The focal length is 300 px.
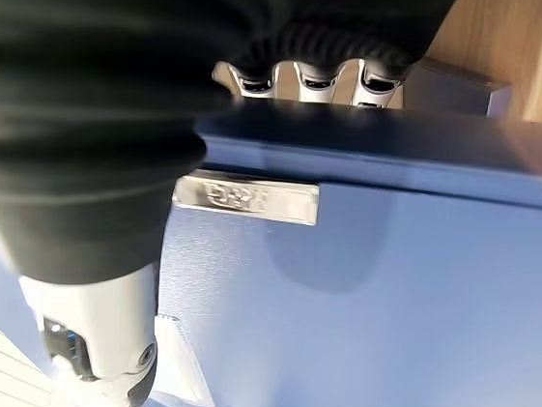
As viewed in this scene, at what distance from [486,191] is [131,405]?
13.5 centimetres

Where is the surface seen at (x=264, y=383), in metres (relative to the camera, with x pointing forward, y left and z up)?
(0.179, 0.004, -0.109)

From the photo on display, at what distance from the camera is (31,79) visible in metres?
0.046

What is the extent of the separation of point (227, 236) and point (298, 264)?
0.093ft

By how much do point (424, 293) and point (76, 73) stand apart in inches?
4.58

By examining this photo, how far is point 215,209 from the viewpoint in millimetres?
97

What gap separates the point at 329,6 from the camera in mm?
73

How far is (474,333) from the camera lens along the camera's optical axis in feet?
0.383

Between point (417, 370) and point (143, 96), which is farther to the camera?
point (417, 370)

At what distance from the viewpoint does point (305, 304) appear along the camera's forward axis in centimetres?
12.4

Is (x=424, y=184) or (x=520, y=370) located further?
(x=520, y=370)

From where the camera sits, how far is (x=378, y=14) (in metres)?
0.078

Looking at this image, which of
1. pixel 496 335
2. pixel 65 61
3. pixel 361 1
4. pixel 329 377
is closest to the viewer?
pixel 65 61

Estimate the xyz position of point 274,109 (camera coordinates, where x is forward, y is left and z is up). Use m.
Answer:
(0.104, -0.001, 0.031)

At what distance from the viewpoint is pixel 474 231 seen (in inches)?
3.73

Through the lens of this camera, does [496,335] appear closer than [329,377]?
Yes

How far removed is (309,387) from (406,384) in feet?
0.172

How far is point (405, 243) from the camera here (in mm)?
99

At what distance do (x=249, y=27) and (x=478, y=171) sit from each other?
2.84 inches

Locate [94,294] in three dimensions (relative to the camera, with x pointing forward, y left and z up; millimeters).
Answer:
(72, 44, -22)

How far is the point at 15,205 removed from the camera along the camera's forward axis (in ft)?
0.190

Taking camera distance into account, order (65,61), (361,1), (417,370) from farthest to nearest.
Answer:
(417,370) > (361,1) > (65,61)

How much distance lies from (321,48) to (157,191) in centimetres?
6.0
